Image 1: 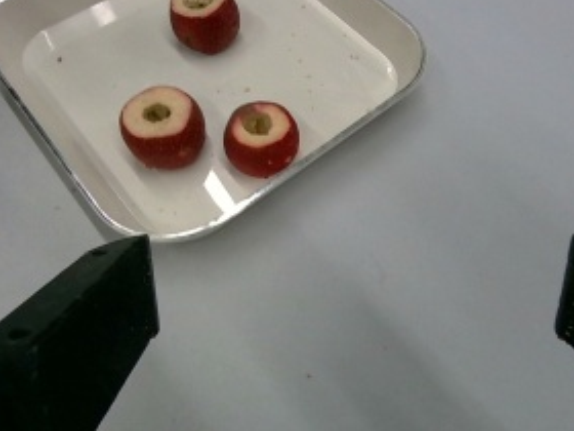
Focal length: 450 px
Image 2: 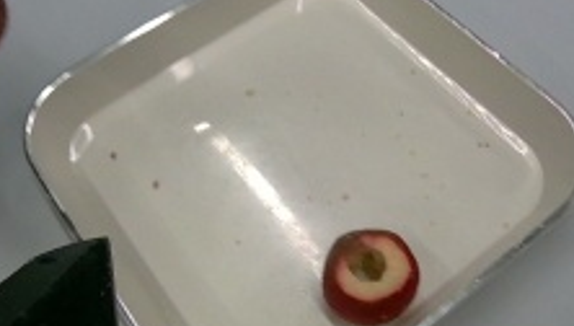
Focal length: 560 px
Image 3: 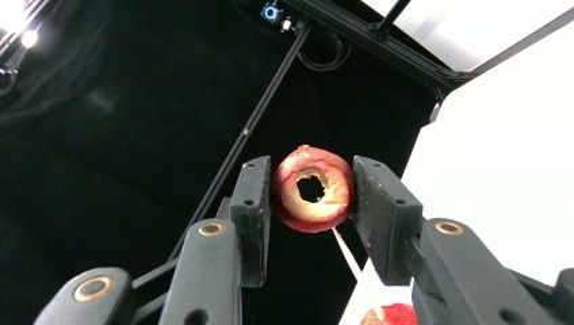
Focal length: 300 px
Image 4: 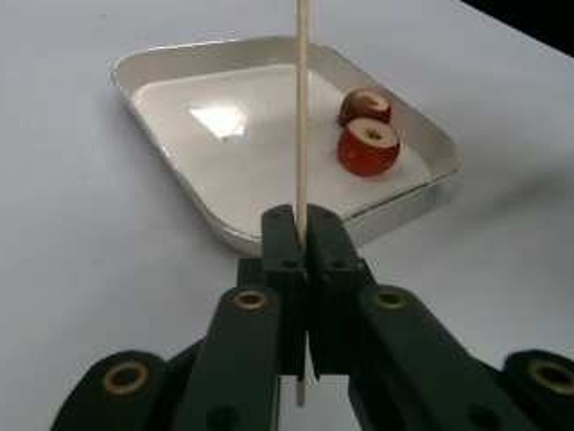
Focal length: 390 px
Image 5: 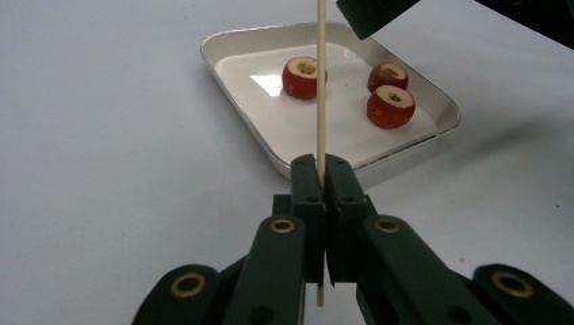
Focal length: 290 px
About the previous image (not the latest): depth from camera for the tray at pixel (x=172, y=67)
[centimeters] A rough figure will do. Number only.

23

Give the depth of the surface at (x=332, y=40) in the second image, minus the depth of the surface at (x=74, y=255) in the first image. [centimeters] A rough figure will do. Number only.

6

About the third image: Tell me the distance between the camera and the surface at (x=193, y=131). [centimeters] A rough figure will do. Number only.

131

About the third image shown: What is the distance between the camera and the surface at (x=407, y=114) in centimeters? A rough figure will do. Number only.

157

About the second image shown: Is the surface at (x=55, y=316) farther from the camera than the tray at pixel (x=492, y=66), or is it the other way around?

tray at pixel (x=492, y=66)

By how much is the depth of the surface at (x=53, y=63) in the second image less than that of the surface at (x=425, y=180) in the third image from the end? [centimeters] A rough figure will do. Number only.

26

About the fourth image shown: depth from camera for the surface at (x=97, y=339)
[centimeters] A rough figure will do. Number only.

12

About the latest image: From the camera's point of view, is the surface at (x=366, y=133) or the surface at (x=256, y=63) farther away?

surface at (x=256, y=63)

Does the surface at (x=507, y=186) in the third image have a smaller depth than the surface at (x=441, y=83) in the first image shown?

Nope.

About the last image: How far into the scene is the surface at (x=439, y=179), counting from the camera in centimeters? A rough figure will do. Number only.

18

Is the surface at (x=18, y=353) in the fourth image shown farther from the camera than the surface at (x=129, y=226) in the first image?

Nope.

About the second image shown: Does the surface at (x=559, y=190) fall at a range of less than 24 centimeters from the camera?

Yep.

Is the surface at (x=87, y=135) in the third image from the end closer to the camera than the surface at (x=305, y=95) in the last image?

Nope.

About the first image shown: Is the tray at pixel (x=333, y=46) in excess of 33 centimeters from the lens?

Nope.

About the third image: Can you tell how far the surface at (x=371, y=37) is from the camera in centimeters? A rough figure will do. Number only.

143

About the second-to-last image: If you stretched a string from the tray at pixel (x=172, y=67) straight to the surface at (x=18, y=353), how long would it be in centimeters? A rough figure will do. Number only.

17

